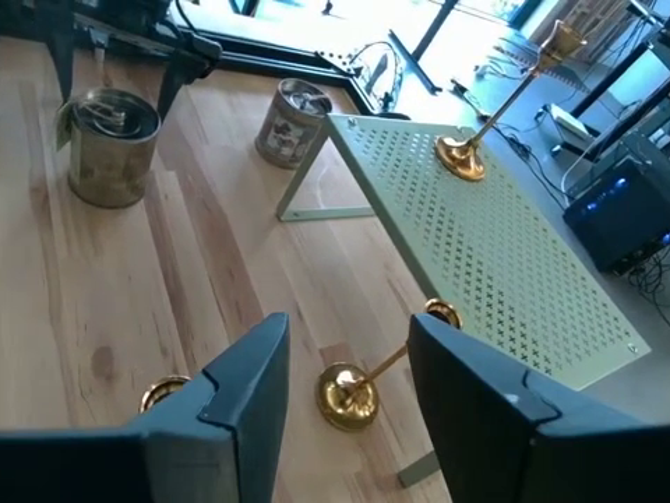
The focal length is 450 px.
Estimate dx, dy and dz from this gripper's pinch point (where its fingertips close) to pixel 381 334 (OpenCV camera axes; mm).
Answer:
(46, 75, 404)

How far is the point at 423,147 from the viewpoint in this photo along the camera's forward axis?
0.50 meters

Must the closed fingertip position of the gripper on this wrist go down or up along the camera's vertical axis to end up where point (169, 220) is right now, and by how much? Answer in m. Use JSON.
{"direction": "up", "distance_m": 0.052}

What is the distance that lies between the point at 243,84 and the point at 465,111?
2.77 meters

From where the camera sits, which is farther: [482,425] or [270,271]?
[270,271]

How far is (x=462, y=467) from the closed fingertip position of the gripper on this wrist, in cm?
3.9

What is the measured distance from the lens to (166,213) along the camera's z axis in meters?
0.48

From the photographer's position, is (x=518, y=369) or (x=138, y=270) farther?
(x=138, y=270)

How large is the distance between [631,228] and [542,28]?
10.178 ft

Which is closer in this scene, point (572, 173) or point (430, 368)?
point (430, 368)

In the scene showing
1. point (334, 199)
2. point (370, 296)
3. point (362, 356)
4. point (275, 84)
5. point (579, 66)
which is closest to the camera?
point (362, 356)

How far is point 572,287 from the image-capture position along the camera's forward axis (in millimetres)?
460

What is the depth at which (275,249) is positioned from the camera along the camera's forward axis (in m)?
0.52

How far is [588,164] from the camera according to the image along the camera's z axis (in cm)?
334.2

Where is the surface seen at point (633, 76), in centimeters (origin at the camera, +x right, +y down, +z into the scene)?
(233.4, -137.5, 362.1)

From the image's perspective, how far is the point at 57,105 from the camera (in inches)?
19.57

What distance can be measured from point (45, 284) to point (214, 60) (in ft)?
0.89

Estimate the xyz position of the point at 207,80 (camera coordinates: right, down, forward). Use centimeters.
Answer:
(-18.9, -25.2, 65.9)

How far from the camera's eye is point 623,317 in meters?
0.47

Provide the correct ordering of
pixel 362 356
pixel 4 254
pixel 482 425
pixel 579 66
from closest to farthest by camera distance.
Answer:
pixel 482 425 → pixel 4 254 → pixel 362 356 → pixel 579 66

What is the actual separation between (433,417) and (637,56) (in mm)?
4111

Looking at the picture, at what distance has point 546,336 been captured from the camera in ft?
1.28

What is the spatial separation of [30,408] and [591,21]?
579.2 cm

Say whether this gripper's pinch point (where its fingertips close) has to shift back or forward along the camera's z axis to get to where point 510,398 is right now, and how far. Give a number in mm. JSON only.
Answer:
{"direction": "back", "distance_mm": 44}

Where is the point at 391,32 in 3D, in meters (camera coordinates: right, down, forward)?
(0.417, -1.624, 3.372)

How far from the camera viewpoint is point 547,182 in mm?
3042

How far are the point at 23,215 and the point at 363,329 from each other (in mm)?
354
